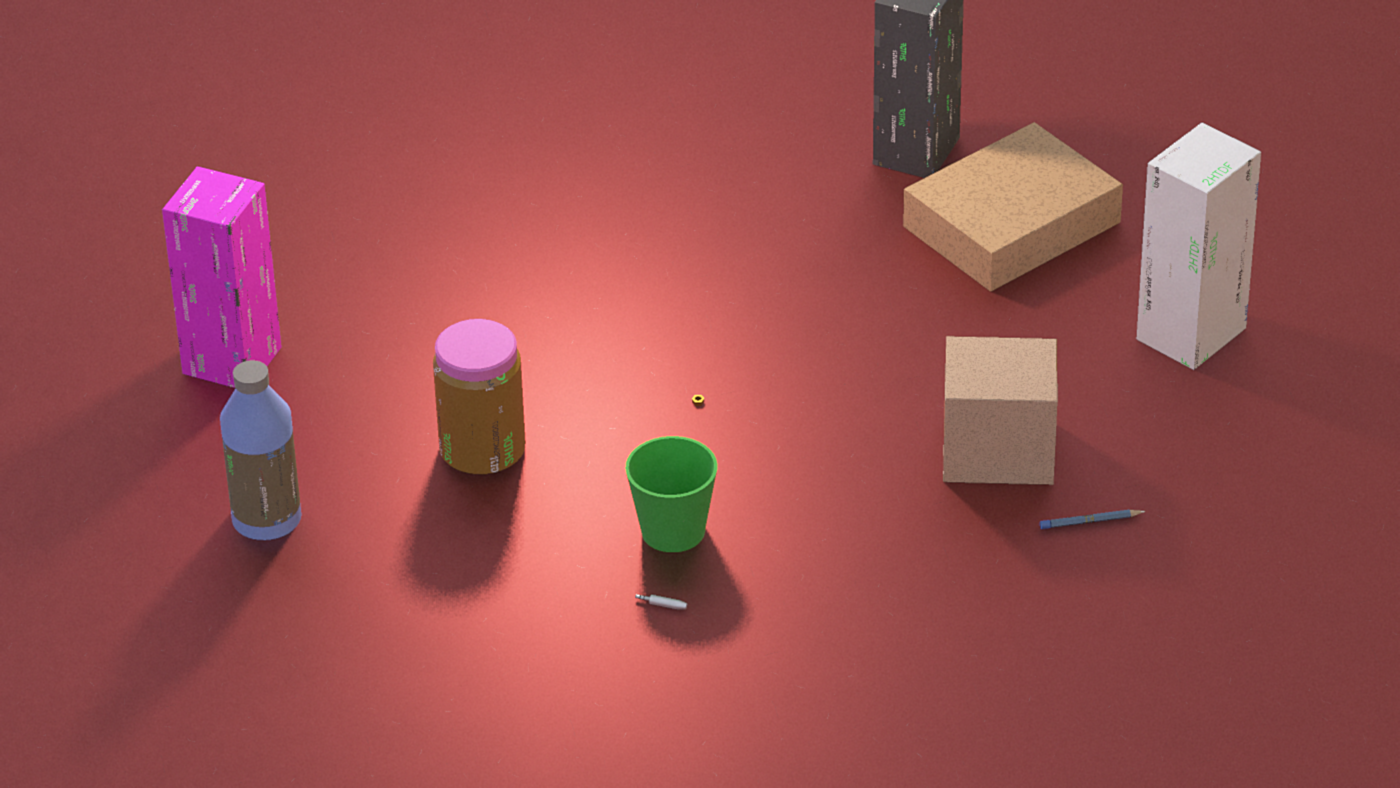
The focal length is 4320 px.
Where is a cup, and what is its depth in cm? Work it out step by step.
Location: (672, 490)
Edges: (664, 437), (691, 547)
Size in the image = √((691 − 664)² + (547 − 437)²) = 113 px
Physical size ≈ 10.0 cm
Distance from the camera = focal length × physical size / size in the image = 4320 × 10.0 / 113 = 382.3 cm
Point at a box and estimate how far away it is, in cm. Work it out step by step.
Location: (1197, 245)
Edges: (1186, 365), (1207, 125)
Size in the image = √((1207 − 1186)² + (365 − 125)²) = 241 px
Physical size ≈ 22.7 cm
Distance from the camera = focal length × physical size / size in the image = 4320 × 22.7 / 241 = 406.9 cm
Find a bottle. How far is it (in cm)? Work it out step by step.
Location: (259, 456)
Edges: (224, 454), (293, 446)
Size in the image = √((293 − 224)² + (454 − 446)²) = 69 px
Physical size ≈ 6.1 cm
Distance from the camera = focal length × physical size / size in the image = 4320 × 6.1 / 69 = 381.9 cm
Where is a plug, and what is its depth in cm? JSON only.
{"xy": [663, 601], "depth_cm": 373.1}
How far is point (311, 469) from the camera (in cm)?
387.9
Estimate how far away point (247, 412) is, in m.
3.727
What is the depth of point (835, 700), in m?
3.646
